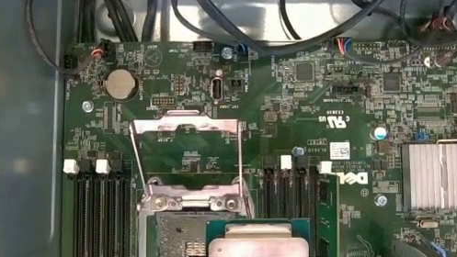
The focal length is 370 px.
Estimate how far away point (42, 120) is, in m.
0.23
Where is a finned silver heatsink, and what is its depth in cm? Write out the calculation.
Position in the image: (441, 173)
Edges: (440, 144), (442, 208)
Apparent span = sqrt((442 - 440)^2 + (208 - 144)^2) = 64 px
True span: about 4.0 cm
Distance from the camera = focal length * true span / apparent span = 370 * 4.0 / 64 = 23.1 cm
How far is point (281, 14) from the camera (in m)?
0.25
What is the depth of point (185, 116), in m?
0.24
